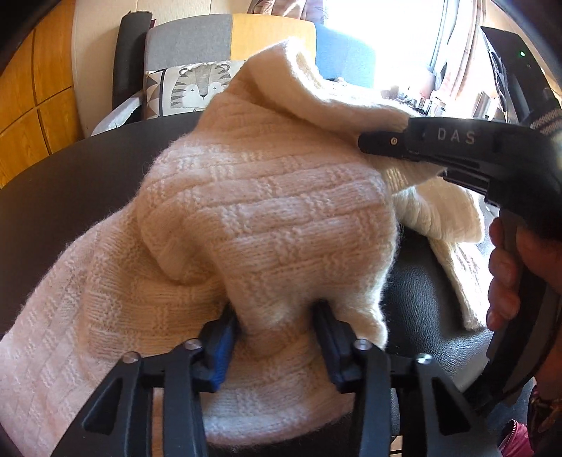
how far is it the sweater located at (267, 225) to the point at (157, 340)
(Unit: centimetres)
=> 9.1 cm.
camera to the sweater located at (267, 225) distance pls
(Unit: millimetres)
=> 82 mm.
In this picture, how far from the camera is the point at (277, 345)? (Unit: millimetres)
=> 94 mm.
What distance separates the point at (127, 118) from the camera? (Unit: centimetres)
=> 52.1 cm.
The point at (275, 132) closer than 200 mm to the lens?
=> Yes.
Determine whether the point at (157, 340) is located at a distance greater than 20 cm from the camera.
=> No.
